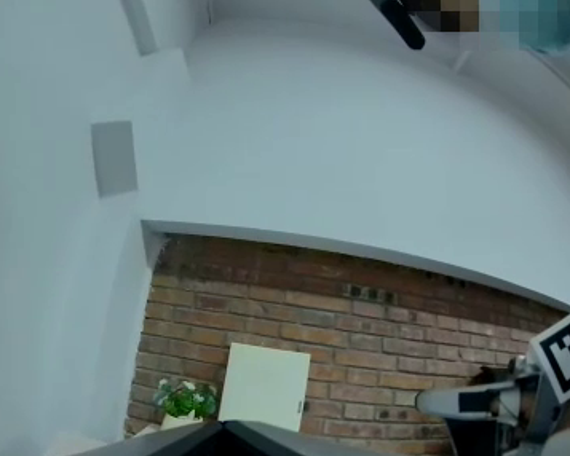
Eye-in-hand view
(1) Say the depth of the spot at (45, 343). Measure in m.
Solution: 0.361 m or so.
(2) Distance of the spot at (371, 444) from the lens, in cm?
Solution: Estimated at 59.7 cm.
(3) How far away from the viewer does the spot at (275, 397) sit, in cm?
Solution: Around 56.8 cm.
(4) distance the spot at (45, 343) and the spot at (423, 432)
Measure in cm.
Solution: About 123.7 cm.
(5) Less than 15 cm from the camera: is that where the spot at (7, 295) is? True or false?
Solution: false
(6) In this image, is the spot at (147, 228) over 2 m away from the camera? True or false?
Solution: false
